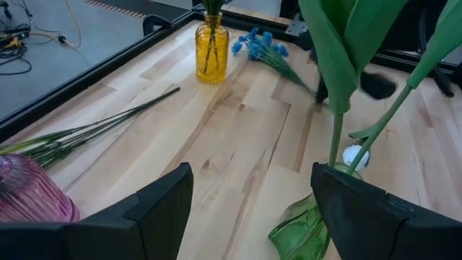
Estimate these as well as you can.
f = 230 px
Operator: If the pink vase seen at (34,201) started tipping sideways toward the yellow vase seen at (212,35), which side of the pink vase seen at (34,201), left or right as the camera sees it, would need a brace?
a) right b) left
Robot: a
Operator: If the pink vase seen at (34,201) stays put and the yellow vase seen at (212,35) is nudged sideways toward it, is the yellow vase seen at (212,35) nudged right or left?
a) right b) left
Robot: b
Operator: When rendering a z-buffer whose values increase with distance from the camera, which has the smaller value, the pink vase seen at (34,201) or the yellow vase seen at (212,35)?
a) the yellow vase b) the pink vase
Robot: b
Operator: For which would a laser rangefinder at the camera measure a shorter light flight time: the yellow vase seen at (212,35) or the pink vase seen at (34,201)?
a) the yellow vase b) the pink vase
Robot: b
